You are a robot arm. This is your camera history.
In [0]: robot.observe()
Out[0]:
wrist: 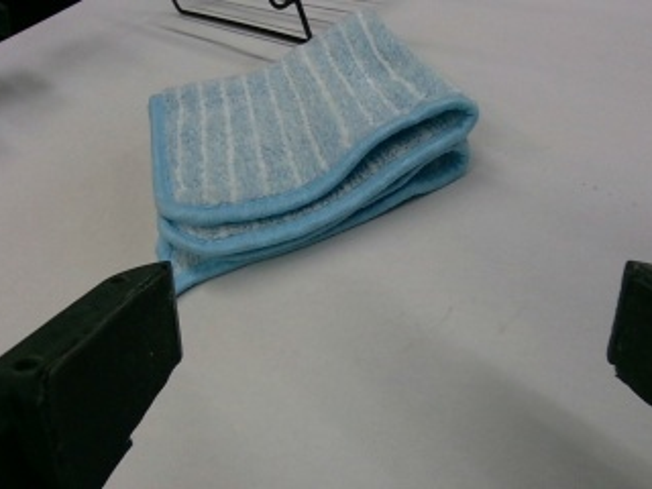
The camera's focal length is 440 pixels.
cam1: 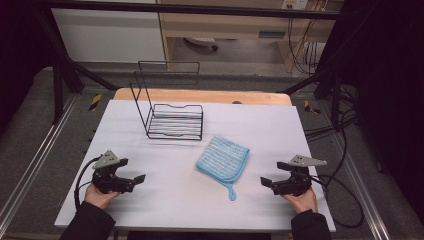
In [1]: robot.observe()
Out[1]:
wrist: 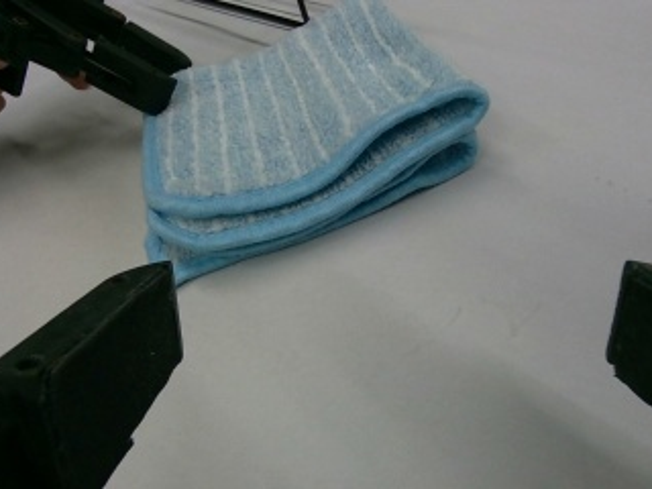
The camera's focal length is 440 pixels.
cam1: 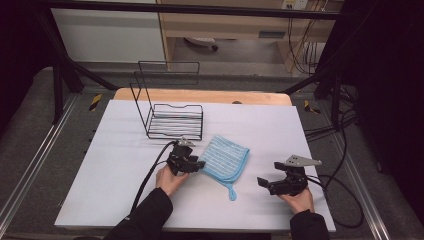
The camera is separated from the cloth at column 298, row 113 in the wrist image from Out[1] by 8 inches.
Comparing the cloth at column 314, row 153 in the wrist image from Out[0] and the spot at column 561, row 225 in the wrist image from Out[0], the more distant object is the cloth at column 314, row 153 in the wrist image from Out[0].
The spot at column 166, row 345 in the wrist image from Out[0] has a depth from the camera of 3 inches.
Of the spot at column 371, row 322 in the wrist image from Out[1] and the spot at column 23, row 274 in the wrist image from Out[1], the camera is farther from the spot at column 23, row 274 in the wrist image from Out[1].
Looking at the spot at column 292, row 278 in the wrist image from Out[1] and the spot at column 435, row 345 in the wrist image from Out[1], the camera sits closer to the spot at column 435, row 345 in the wrist image from Out[1].
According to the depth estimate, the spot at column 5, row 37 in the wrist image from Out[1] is 8 inches from the camera.
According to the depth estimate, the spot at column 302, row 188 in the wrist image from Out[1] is 7 inches from the camera.
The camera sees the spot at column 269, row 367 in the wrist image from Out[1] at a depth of 6 inches.
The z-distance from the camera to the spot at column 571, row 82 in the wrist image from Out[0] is 9 inches.
